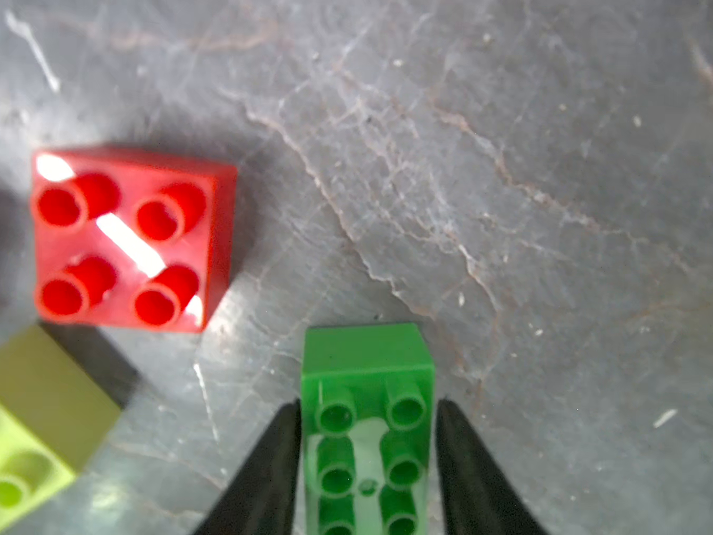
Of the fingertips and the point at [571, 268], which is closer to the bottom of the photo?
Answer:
The fingertips
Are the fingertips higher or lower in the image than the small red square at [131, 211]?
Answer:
Lower
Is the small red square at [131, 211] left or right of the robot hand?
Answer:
Left
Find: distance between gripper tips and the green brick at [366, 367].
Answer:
Around 2.1 centimetres
